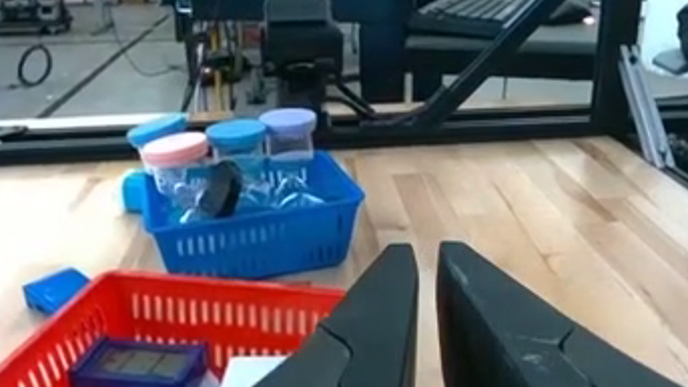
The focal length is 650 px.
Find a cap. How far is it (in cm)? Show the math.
Pixel: (173, 151)
Endpoints: (141, 157), (208, 144)
Apparent span = √((208 − 141)² + (157 − 144)²) = 68 px
Actual span ≈ 4.4 cm
Distance = focal length × actual span ÷ apparent span = 650 × 4.4 ÷ 68 = 42.1 cm
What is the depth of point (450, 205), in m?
0.59
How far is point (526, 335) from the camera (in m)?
0.07
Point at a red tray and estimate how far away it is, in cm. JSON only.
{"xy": [253, 319], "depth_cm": 35.7}
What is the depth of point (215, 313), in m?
0.36
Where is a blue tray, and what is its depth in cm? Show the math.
Pixel: (257, 245)
Endpoints: (154, 238), (360, 203)
Apparent span = √((360 − 154)² + (238 − 203)²) = 209 px
Actual span ≈ 14.2 cm
Distance = focal length × actual span ÷ apparent span = 650 × 14.2 ÷ 209 = 44.2 cm
